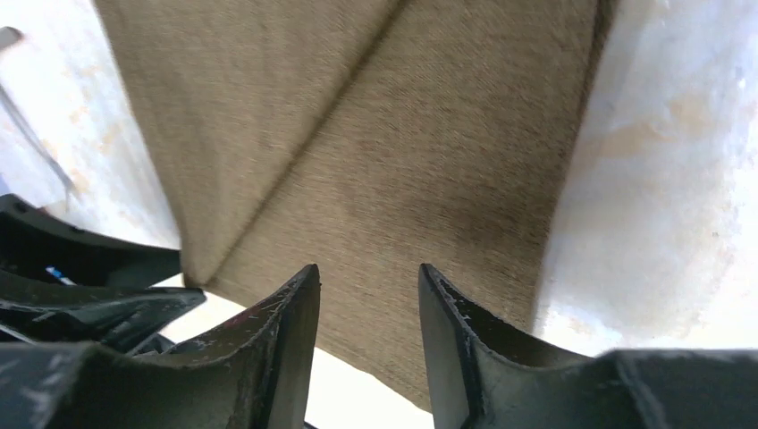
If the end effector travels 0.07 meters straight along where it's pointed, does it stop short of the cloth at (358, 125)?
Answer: no
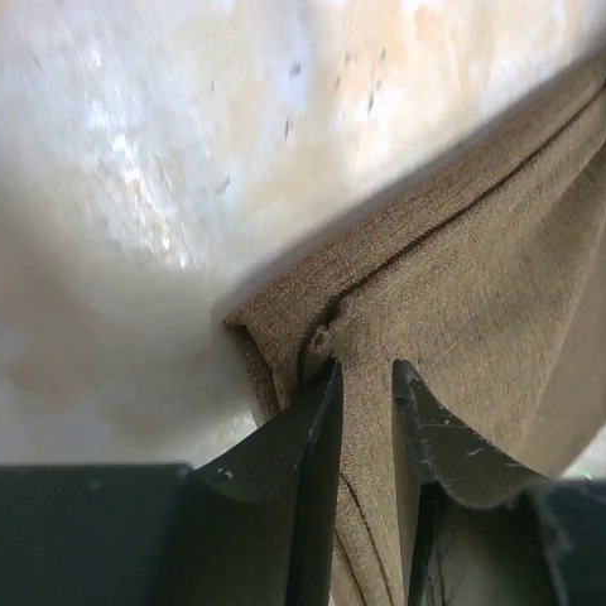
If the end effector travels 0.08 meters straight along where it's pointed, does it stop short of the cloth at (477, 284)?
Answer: no
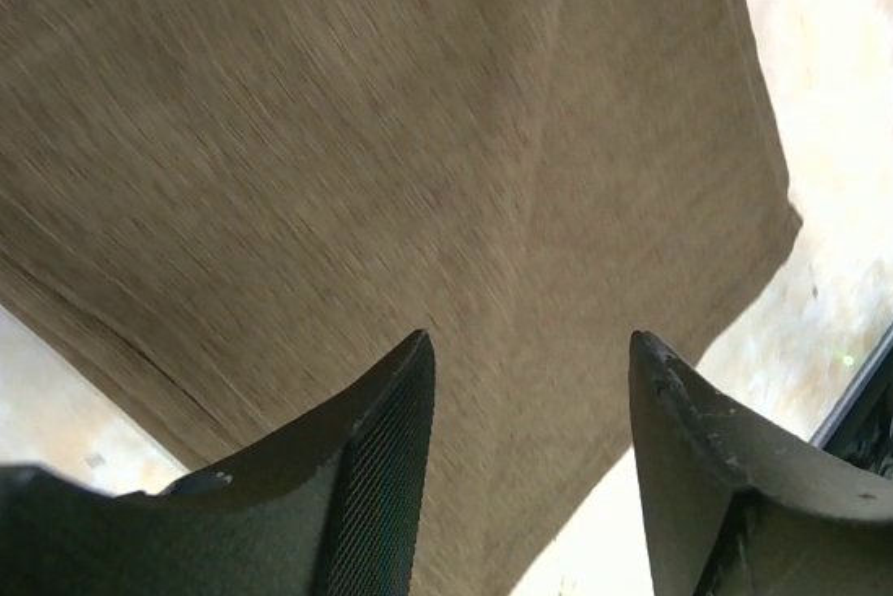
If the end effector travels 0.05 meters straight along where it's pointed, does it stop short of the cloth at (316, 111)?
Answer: yes
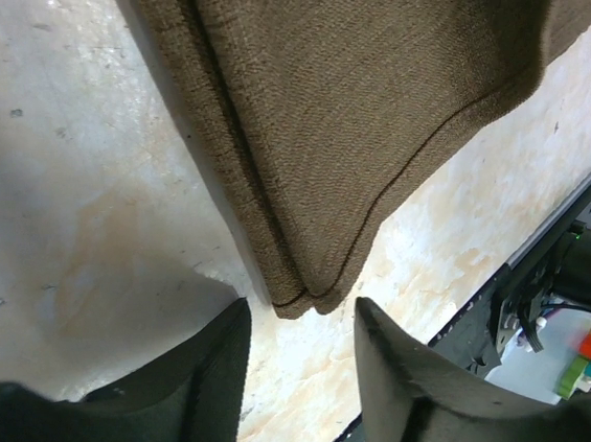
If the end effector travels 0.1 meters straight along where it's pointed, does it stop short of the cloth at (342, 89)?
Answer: no
